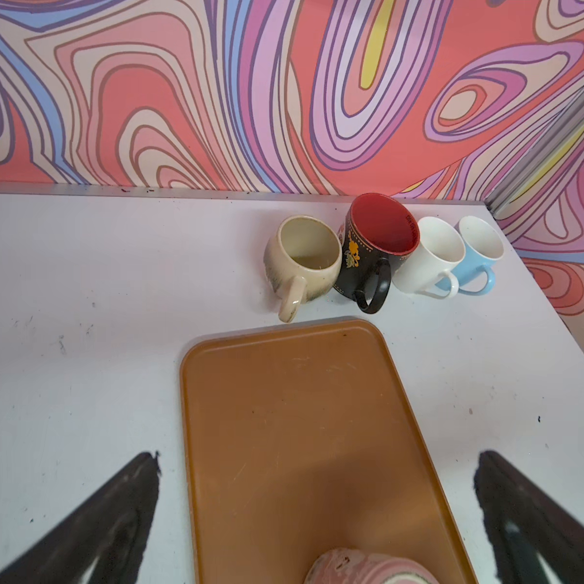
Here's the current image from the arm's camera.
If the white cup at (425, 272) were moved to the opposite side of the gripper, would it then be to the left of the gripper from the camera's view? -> yes
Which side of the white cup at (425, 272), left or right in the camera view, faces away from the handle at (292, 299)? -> right
